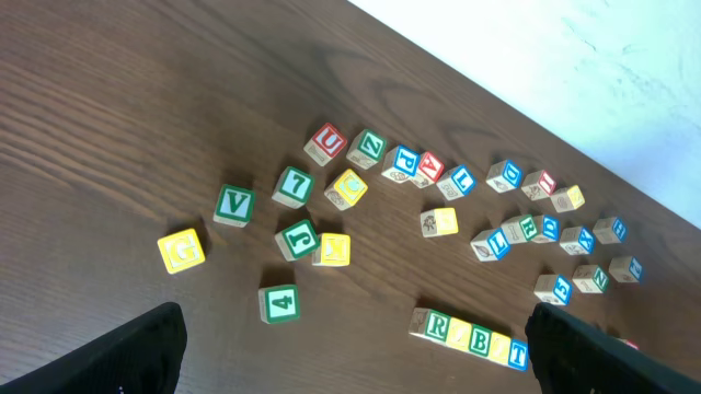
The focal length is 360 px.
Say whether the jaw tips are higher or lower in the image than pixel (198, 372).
higher
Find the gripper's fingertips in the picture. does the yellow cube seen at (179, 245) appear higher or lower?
higher
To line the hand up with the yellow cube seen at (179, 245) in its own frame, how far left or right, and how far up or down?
0.146 m left, 0.095 m down
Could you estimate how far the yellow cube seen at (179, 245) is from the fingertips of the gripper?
0.249 m
